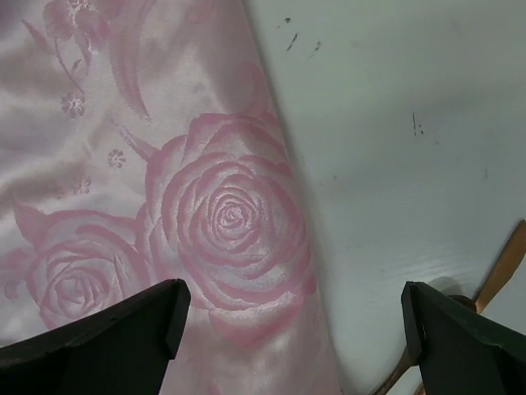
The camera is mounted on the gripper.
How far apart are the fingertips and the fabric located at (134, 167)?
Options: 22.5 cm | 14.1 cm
14.1 cm

